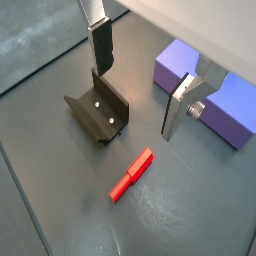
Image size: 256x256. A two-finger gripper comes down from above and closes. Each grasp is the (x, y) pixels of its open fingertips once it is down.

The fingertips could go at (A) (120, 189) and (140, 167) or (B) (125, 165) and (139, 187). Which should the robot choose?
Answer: B

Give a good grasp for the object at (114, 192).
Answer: [[124, 166], [140, 187]]

